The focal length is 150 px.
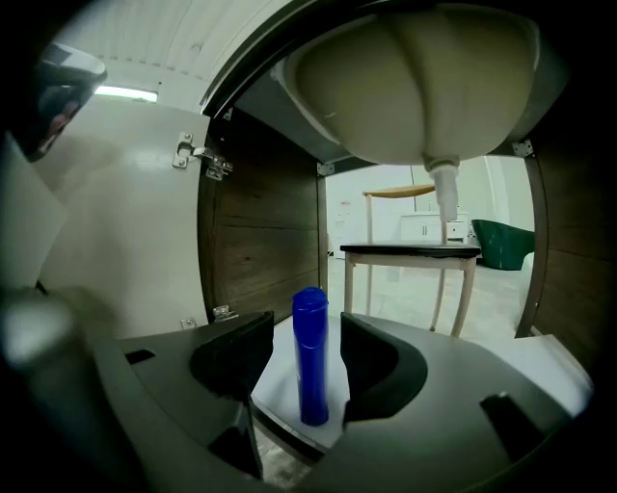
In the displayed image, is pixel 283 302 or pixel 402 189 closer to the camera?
pixel 283 302

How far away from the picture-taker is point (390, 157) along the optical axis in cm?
25.0

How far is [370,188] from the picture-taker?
2.657 m

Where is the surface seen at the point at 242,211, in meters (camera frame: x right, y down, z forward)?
(-0.135, -0.066, 0.275)

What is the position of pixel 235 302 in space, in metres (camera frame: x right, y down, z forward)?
(-0.146, 0.118, 0.260)

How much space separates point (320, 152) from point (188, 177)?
1.375ft

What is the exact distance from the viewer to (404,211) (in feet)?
7.590

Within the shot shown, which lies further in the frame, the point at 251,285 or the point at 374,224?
the point at 374,224

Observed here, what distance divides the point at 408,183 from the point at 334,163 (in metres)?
2.563

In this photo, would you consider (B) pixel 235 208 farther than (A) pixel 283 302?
No

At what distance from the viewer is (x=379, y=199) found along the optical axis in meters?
2.574

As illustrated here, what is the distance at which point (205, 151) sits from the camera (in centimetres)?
17.8

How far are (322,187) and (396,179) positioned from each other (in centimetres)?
259.4

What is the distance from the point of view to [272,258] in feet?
1.129

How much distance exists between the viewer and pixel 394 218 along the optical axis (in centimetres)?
242.2

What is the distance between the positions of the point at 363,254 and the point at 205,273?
0.371 metres

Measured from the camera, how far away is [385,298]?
97.7 cm
